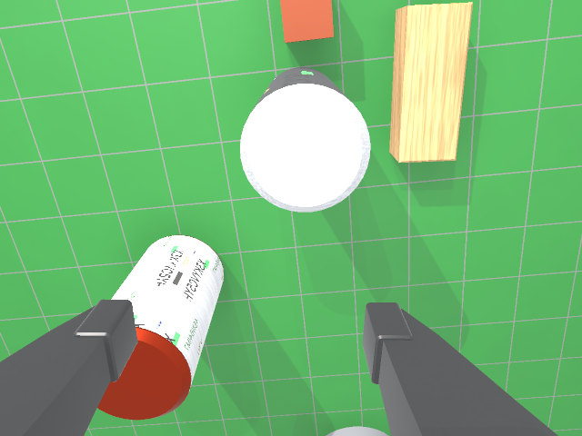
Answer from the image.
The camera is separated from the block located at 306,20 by 0.240m.
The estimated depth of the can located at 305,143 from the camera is 0.164m.
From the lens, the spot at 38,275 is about 0.344m away.
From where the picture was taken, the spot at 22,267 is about 0.341m away.
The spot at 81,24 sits 0.271m from the camera.
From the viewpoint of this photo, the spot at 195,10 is 0.267m away.
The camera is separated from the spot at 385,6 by 0.265m.
